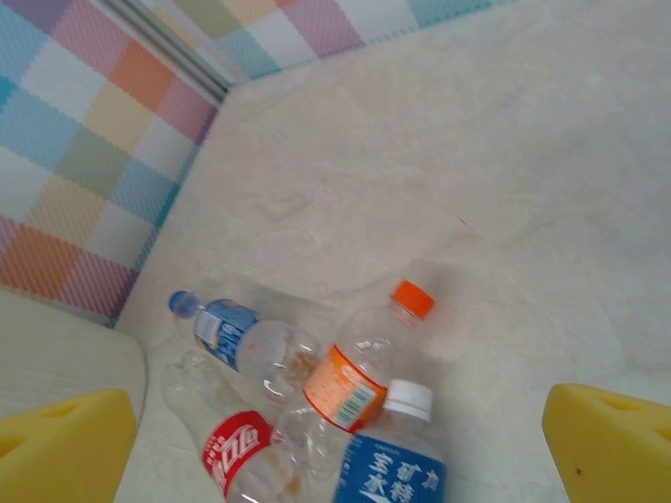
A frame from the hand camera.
Looking at the orange bottle near (362, 372), you'd find the gripper off to the left in this shot.
In image coordinates, the gripper lies on the following side of the blue-labelled bottle near (393, 461): left.
the on-screen vertical direction for getting the blue-labelled bottle near (393, 461) to the orange bottle near (362, 372) is up
